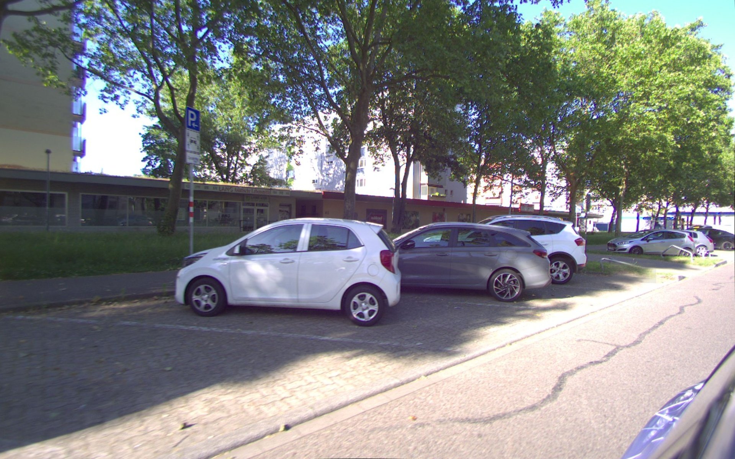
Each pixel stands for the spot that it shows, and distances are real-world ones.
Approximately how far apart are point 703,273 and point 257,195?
2674cm

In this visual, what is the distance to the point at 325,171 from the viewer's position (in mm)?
60296

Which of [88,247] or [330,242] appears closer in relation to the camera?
[330,242]

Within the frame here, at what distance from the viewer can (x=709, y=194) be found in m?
60.2

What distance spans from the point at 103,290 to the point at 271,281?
3.35m

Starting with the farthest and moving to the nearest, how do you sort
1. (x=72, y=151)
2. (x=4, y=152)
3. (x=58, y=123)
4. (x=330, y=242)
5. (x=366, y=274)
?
1. (x=72, y=151)
2. (x=58, y=123)
3. (x=4, y=152)
4. (x=330, y=242)
5. (x=366, y=274)

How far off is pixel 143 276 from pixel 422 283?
5885mm

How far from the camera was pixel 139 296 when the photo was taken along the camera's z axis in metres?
6.58

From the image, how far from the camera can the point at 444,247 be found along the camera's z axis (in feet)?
24.9

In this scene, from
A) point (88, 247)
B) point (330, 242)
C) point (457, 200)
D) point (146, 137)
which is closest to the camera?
point (330, 242)

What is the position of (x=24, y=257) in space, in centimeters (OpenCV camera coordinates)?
(-742, 70, 833)

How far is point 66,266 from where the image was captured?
813 centimetres

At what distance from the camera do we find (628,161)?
37673 millimetres

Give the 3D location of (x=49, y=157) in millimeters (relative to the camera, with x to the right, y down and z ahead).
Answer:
(-19198, -4020, 23328)

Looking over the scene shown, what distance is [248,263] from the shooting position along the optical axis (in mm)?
5612

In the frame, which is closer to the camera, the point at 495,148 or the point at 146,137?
the point at 495,148

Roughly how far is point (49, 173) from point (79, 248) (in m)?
14.0

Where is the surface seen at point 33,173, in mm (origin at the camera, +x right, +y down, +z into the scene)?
(-17212, -2577, 19887)

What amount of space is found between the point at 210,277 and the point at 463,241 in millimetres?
4750

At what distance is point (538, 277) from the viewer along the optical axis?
24.3 feet

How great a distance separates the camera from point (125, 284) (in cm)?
716

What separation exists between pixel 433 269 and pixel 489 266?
1.07 m

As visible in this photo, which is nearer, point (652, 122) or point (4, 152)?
point (4, 152)
